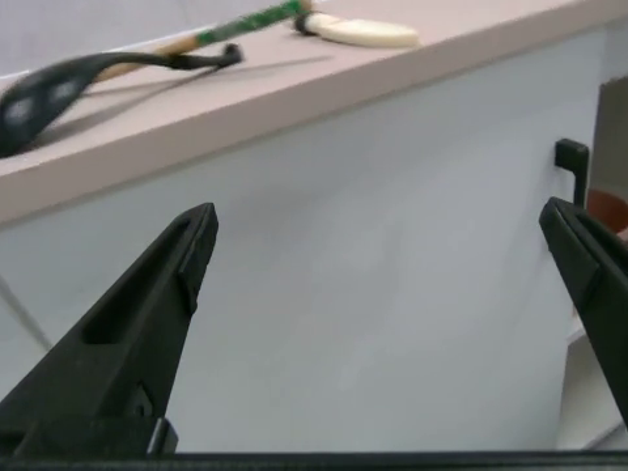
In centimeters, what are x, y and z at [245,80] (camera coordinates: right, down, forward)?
(-3.6, -8.4, 23.7)

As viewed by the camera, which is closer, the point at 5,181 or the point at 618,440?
the point at 5,181

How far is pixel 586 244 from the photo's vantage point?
100 mm

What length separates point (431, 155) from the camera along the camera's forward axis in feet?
0.852

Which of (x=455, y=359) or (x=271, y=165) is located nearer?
(x=271, y=165)

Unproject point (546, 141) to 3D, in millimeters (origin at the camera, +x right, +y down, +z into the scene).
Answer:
(172, -69, 304)

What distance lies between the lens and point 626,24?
0.293m

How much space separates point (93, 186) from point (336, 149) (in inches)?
4.57

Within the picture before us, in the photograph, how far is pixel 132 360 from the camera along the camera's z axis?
7.8 cm

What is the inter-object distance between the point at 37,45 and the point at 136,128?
53.4cm

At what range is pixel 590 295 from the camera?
0.099 m

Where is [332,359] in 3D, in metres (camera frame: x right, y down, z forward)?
(0.014, 0.083, 0.289)

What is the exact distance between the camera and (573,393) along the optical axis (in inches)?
27.51

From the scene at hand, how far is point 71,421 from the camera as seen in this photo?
0.065 m

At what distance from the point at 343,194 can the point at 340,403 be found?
158mm

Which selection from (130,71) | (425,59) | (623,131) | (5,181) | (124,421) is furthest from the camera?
(623,131)

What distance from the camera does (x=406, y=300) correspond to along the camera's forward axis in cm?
29.3

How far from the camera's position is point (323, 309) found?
0.884 ft

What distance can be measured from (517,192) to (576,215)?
0.216 m

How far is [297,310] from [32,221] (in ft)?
0.458

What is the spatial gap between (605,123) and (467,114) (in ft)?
1.955

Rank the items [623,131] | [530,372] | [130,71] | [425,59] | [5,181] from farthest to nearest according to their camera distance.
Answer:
[623,131] > [530,372] > [130,71] > [425,59] > [5,181]
